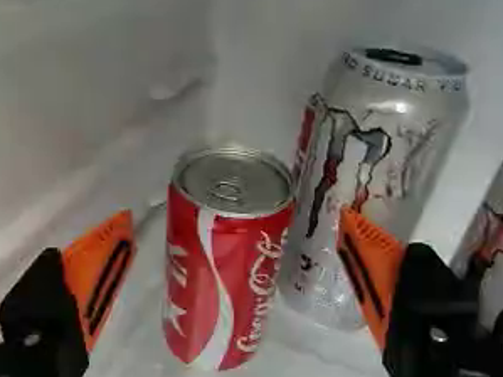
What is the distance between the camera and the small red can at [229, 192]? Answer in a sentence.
The small red can at [229, 192] lies at roughly 16.4 cm from the camera.
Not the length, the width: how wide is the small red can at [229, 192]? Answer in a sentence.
Measured across, the small red can at [229, 192] comes to 4.7 cm.
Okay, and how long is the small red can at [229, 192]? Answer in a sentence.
The physical length of the small red can at [229, 192] comes to roughly 10.7 cm.
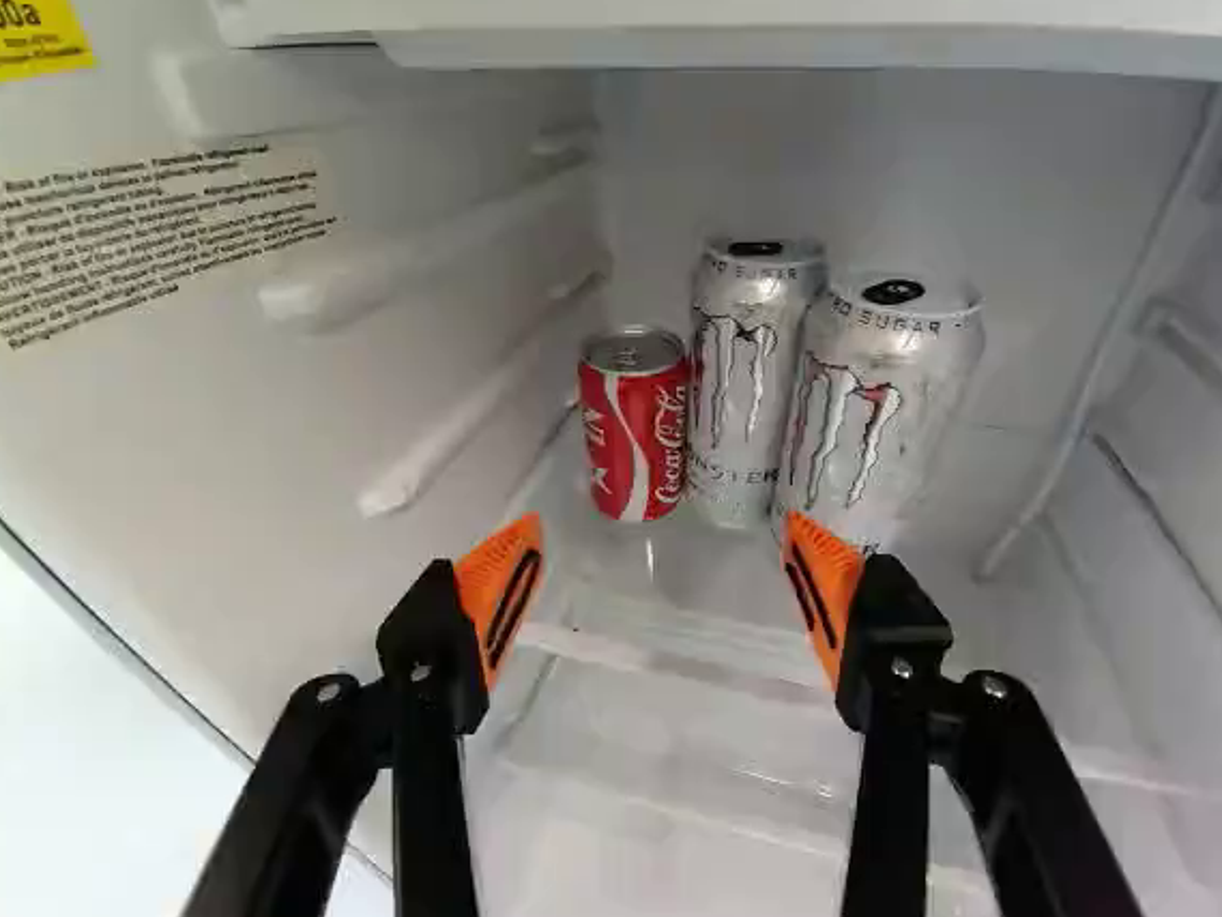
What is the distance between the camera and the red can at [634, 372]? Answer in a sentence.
The red can at [634, 372] lies at roughly 24.6 cm from the camera.
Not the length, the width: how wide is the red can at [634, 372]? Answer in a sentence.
Measured across, the red can at [634, 372] comes to 5.2 cm.
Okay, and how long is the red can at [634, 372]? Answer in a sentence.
The physical length of the red can at [634, 372] comes to roughly 10.7 cm.
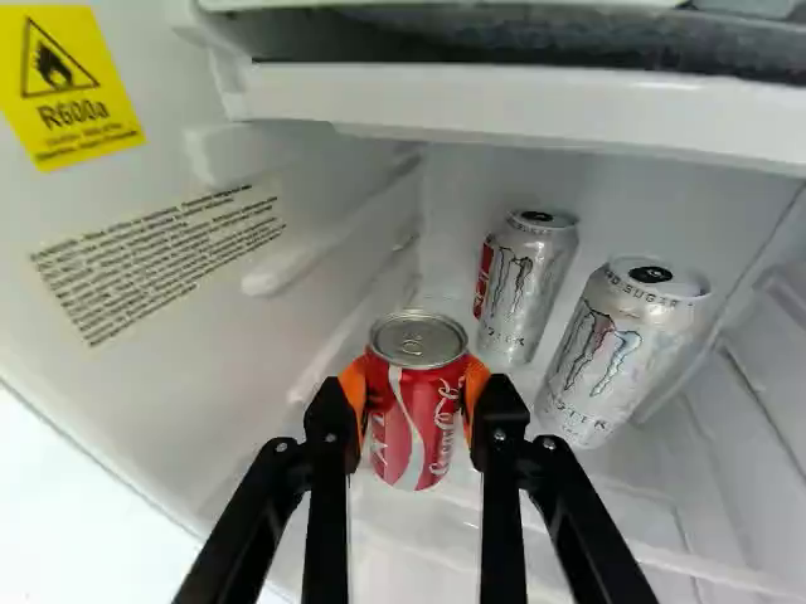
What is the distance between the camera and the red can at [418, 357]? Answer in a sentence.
The red can at [418, 357] lies at roughly 14.9 cm from the camera.
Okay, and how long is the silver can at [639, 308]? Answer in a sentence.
The physical length of the silver can at [639, 308] comes to roughly 14.0 cm.
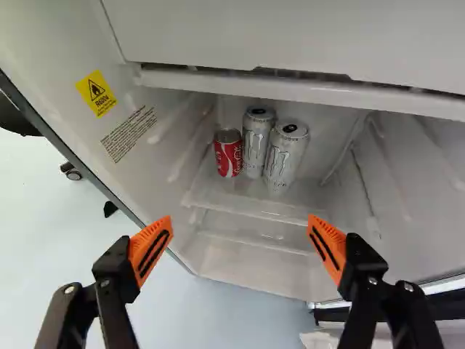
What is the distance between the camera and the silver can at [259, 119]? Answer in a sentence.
The silver can at [259, 119] lies at roughly 29.1 cm from the camera.
